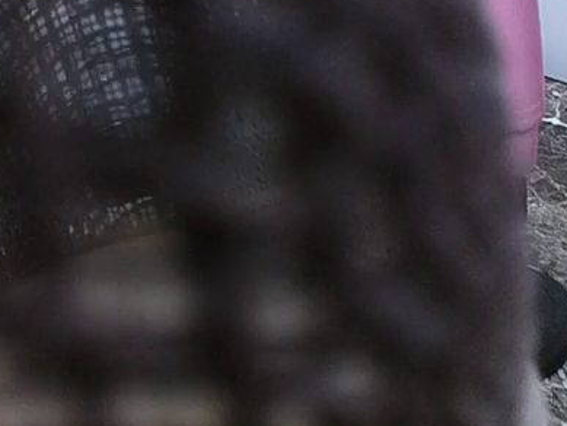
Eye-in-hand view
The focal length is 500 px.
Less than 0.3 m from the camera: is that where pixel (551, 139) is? Nope.
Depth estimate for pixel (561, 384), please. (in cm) 30.4 cm.
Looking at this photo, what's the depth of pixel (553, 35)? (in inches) 23.4 in.
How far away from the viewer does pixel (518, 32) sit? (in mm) 173 mm.
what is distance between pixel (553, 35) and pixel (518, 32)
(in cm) 53.5 cm.
